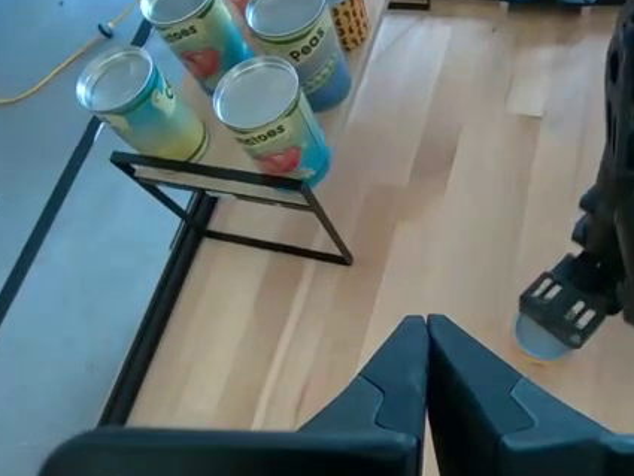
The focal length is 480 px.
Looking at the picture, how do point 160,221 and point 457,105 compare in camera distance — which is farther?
point 160,221

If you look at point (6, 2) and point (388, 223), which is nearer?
point (388, 223)

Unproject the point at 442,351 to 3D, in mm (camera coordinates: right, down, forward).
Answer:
(22, 20, 84)

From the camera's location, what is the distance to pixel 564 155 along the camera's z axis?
1.767ft

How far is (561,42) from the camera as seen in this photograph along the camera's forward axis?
60.3cm

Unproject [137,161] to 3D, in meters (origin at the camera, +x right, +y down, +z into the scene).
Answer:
(-0.165, -0.071, 0.475)

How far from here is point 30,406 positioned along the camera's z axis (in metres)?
1.61

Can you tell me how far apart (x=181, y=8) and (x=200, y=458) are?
474 mm

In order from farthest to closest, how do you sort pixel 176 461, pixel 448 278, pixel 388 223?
pixel 388 223, pixel 448 278, pixel 176 461

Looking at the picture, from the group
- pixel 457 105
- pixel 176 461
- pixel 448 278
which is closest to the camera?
pixel 176 461

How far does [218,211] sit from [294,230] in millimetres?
112

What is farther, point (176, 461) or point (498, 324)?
point (498, 324)

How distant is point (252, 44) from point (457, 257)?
30.0 cm

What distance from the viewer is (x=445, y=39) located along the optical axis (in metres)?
0.66

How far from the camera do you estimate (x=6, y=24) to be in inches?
98.23

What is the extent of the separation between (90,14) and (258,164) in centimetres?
238.1

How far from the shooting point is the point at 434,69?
642 millimetres

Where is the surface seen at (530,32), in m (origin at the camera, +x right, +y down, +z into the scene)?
(0.287, -0.278, 0.625)

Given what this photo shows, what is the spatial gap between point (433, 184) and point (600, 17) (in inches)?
12.87

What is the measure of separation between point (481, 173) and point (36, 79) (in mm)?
2293

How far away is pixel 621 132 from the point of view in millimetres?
235

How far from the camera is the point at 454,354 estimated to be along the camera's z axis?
0.266 feet

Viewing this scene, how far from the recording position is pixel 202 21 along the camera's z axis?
44.2cm
